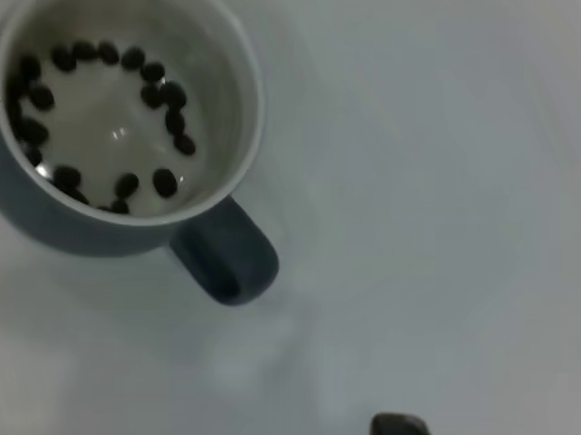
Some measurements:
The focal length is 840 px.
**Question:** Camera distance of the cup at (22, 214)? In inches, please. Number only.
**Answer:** 12.7

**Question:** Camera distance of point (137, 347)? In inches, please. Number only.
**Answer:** 13.2

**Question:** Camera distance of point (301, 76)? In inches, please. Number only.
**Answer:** 14.7

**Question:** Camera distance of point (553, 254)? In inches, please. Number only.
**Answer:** 16.3

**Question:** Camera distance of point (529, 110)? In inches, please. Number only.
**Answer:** 16.4

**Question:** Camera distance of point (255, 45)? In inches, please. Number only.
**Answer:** 14.4

